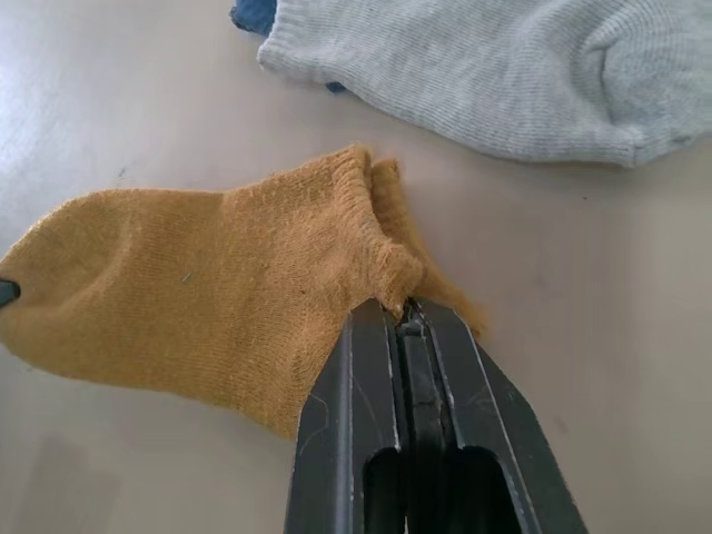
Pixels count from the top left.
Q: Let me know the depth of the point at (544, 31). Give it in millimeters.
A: around 138 mm
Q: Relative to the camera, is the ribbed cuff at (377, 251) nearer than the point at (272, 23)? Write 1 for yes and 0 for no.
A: 1
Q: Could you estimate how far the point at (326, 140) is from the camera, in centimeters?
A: around 17.9 cm
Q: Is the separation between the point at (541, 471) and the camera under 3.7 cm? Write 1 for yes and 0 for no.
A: 0
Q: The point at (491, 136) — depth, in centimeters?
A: around 14.3 cm
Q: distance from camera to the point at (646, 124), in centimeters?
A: around 11.9 cm
